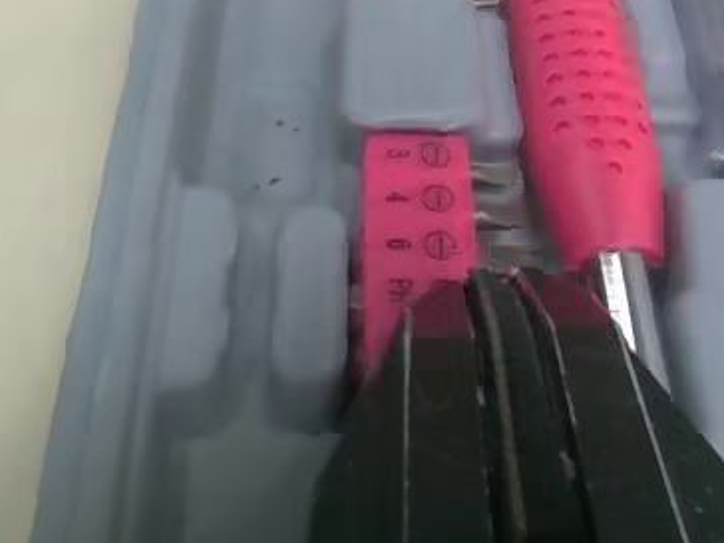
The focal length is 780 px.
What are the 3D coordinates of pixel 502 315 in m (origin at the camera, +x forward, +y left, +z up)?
(0.080, -0.014, -0.005)

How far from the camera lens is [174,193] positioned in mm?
115

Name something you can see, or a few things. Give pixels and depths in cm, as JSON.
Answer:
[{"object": "pink bit strip", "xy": [404, 181], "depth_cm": 11.3}]

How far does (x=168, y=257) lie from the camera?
112mm

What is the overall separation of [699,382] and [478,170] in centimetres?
4.5

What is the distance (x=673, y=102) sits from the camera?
127 millimetres

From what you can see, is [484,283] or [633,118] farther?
[633,118]

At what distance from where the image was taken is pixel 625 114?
116mm

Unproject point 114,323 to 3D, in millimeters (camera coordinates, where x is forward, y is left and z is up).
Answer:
(105, 32, -7)

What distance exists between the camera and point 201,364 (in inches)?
4.10

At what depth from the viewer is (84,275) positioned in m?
0.111

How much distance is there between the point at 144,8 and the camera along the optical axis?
0.127 metres

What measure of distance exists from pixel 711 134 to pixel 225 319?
84 mm

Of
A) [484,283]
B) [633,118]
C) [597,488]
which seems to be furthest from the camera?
[633,118]

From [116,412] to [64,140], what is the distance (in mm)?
47

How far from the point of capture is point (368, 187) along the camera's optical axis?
0.112 m

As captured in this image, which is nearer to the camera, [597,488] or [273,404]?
[597,488]
